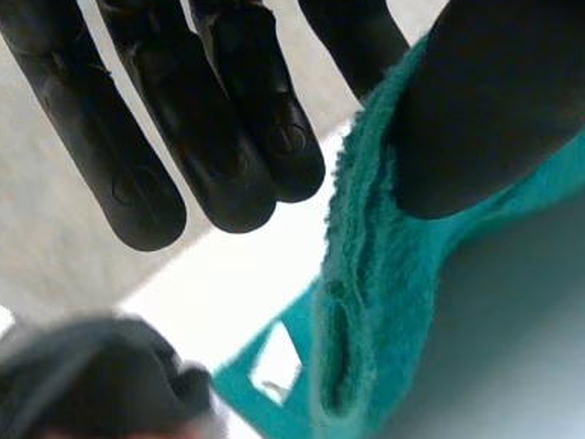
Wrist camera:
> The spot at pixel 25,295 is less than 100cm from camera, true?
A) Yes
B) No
A
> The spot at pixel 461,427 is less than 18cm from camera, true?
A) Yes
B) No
B
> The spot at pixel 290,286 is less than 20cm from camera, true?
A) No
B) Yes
A
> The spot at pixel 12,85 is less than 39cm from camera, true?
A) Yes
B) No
B
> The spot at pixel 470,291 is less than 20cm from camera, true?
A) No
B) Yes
A
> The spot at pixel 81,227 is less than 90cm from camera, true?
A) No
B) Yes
B
